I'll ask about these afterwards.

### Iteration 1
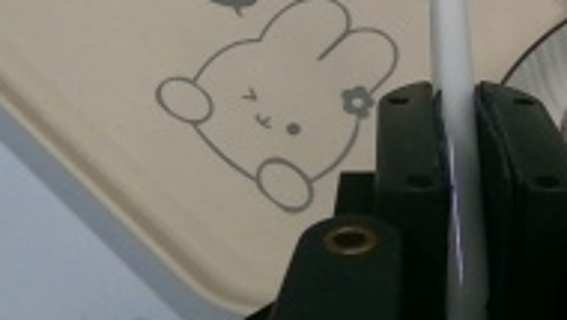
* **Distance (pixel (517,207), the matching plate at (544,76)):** 136 mm.

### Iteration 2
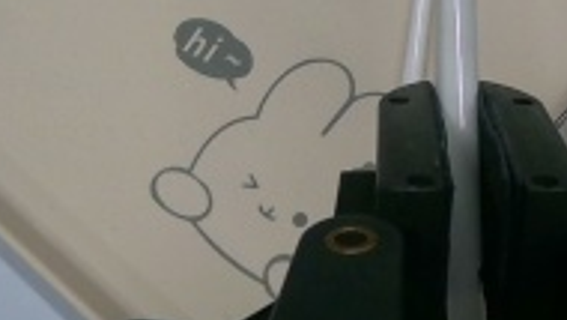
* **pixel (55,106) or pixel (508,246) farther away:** Pixel (55,106).
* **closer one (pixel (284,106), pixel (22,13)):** Pixel (284,106).
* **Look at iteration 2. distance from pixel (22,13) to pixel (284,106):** 107 mm.

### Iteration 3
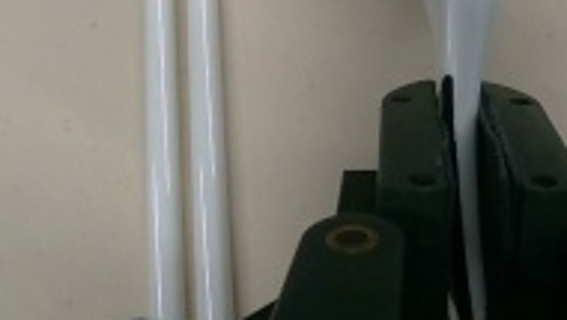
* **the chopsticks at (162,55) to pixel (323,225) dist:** 67 mm.
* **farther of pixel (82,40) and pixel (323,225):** Pixel (82,40).

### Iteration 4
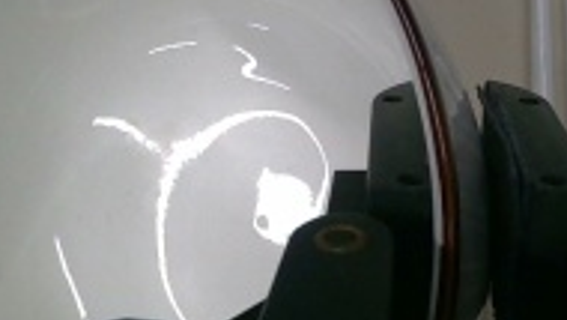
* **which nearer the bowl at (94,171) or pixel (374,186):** Pixel (374,186).

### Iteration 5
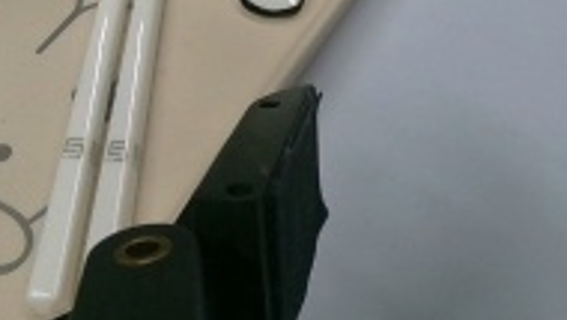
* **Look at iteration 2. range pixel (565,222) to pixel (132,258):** 159 mm.
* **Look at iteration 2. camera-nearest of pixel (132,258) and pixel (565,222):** Pixel (565,222).
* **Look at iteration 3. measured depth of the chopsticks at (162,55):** 129 mm.
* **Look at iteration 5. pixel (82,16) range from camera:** 180 mm.
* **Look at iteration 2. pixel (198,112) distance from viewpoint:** 222 mm.
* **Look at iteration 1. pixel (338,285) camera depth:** 65 mm.
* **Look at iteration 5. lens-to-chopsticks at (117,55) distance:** 174 mm.
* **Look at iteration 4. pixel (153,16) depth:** 159 mm.
